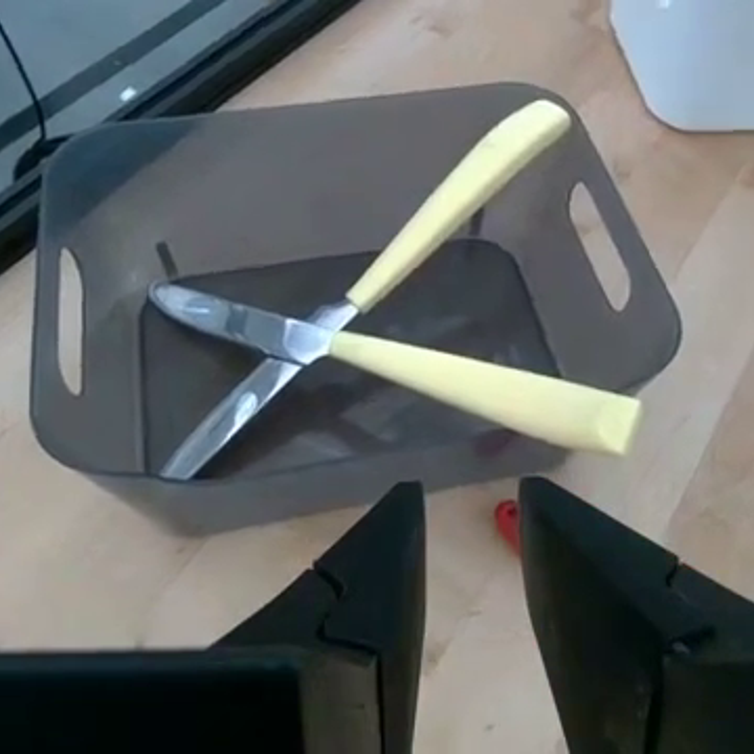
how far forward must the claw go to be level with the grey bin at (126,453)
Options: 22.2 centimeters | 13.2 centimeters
13.2 centimeters
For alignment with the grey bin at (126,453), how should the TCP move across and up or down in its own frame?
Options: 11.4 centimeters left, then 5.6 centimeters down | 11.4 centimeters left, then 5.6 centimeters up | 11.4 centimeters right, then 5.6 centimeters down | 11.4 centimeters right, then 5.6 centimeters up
11.4 centimeters left, then 5.6 centimeters down
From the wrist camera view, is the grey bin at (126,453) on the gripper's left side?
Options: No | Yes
Yes
